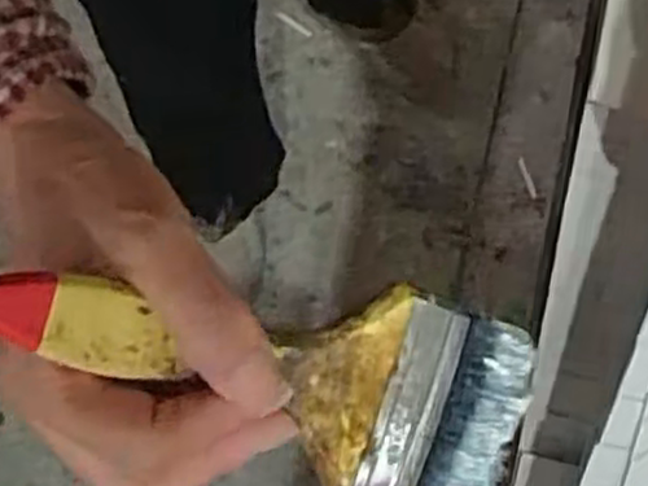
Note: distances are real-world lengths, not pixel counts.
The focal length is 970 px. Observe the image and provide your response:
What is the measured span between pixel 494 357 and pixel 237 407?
108 millimetres

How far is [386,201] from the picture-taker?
1.151 meters

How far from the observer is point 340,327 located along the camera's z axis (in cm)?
29.8

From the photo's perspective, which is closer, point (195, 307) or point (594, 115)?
point (195, 307)

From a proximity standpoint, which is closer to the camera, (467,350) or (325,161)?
(467,350)

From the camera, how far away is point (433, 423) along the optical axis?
32.1 centimetres

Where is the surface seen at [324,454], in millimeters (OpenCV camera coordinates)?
(0, 65, 299)

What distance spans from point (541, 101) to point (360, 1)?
249mm

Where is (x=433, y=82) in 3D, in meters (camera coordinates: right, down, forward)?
(0.132, -0.194, 1.174)

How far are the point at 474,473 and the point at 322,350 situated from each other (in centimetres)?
8.1

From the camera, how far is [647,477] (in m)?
0.328

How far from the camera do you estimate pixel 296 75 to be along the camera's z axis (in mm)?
1175

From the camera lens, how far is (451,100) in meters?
1.171

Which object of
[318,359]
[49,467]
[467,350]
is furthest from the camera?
[49,467]

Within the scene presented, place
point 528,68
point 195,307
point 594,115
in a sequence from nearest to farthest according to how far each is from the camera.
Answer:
point 195,307
point 594,115
point 528,68

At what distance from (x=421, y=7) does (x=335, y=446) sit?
954 millimetres

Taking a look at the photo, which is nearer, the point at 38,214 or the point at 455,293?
the point at 38,214

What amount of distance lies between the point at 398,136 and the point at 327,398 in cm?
89.2

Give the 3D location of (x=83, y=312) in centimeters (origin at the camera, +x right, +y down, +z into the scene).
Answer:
(-6.2, 1.8, 24.8)

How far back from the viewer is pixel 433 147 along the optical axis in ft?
3.804

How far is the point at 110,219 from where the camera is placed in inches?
10.31

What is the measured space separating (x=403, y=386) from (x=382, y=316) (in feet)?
0.082

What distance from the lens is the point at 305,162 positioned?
1156 mm
